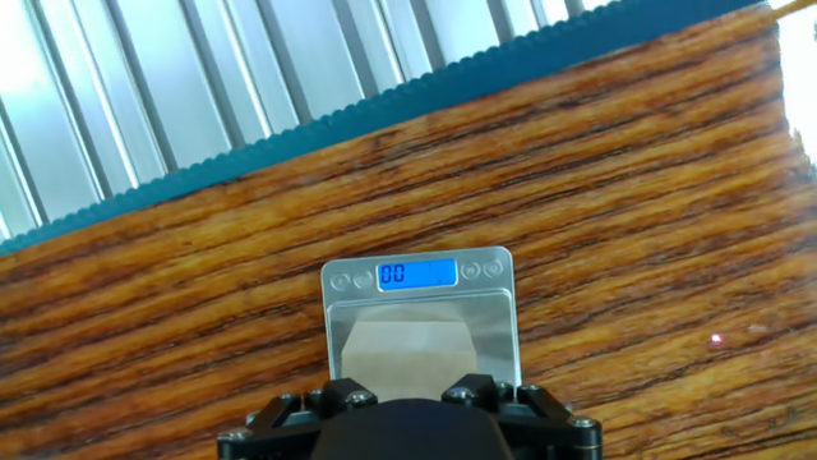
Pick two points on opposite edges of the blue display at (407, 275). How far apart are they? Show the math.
True span ≈ 4.4 cm
Opposite edges: (378, 278), (456, 271)
Apparent span = √((456 − 378)² + (278 − 271)²) = 78 px
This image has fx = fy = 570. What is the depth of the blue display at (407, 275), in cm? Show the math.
Depth = focal length × true span / apparent span = 570 × 4.4 / 78 = 32.2 cm
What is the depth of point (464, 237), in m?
0.327
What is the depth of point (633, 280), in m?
0.329
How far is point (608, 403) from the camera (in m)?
0.334
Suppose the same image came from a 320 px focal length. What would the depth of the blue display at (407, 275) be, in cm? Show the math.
Depth = focal length × true span / apparent span = 320 × 4.4 / 78 = 18.1 cm
